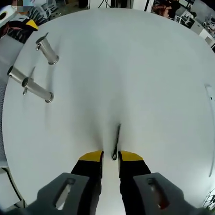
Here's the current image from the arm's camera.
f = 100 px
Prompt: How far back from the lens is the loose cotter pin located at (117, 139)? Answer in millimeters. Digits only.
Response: 125

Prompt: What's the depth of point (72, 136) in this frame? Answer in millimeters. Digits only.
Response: 126

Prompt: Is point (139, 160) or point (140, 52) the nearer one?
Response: point (139, 160)

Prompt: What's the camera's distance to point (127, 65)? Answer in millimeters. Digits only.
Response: 156

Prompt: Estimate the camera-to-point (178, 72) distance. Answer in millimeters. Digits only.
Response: 158

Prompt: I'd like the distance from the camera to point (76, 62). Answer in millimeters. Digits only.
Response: 157

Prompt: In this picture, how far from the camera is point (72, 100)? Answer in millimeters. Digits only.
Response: 139

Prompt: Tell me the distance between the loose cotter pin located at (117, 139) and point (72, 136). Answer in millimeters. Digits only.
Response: 64

